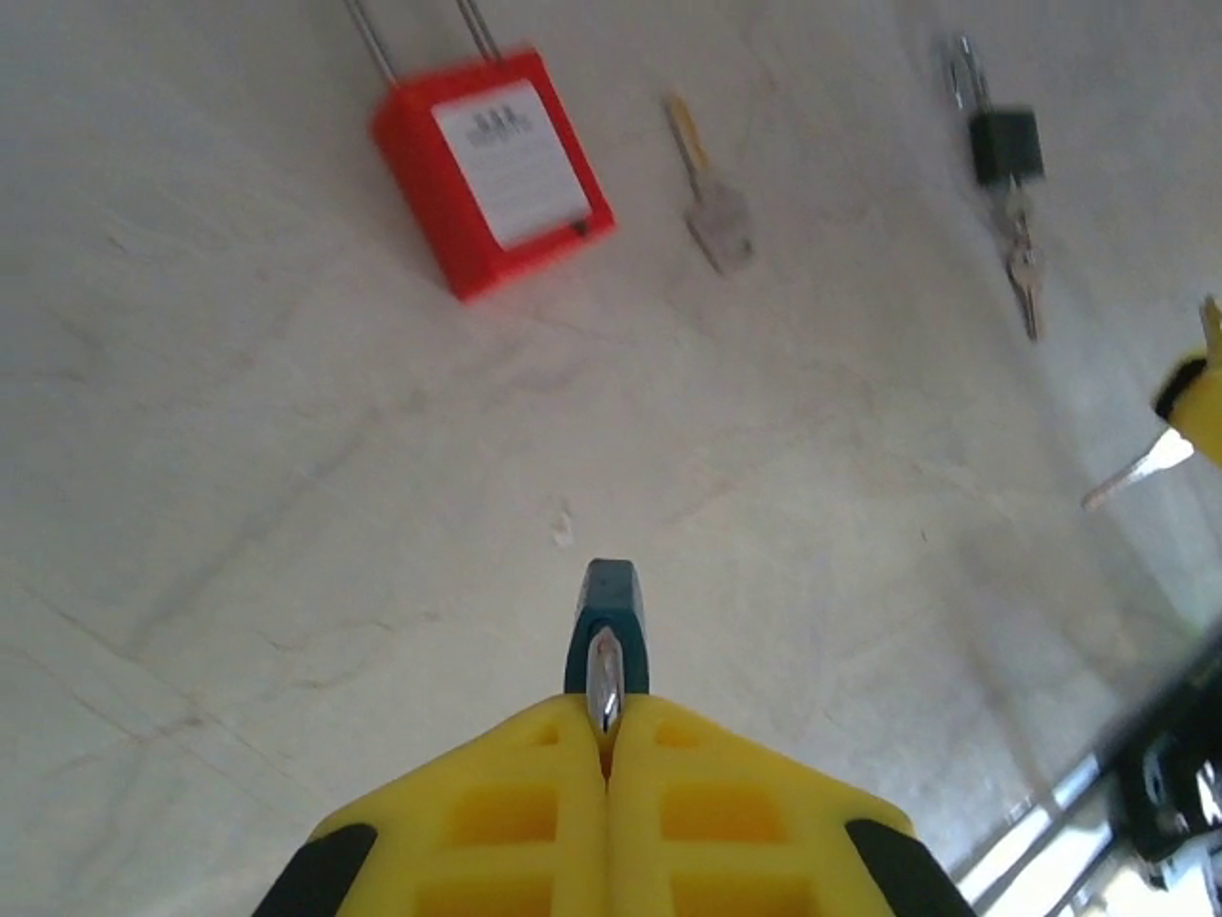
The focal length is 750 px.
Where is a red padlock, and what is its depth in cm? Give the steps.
Location: (478, 142)
Edges: (386, 160), (552, 84)
Apparent span = sqrt((552 - 386)^2 + (160 - 84)^2) = 183 px
True span: about 4.2 cm
Distance from the camera = focal length * true span / apparent span = 750 * 4.2 / 183 = 17.2 cm
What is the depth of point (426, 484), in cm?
16.9
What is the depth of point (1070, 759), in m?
0.313
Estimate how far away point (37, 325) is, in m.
0.132
